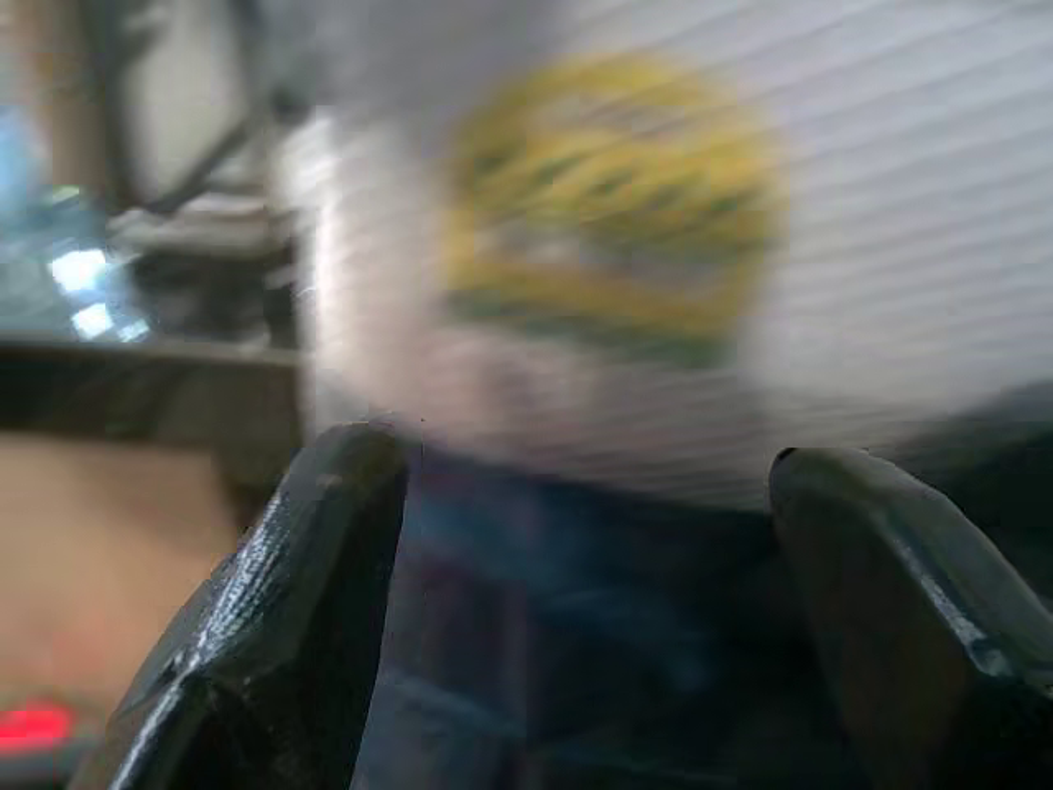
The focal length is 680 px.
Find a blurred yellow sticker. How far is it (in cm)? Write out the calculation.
Pixel: (617, 204)
Endpoints: (448, 161), (775, 232)
Apparent size = √((775 − 448)² + (232 − 161)²) = 335 px
Real size ≈ 8.2 cm
Depth = focal length × real size ÷ apparent size = 680 × 8.2 ÷ 335 = 16.6 cm
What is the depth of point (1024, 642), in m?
0.06
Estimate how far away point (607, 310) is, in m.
0.19
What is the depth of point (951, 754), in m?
0.06
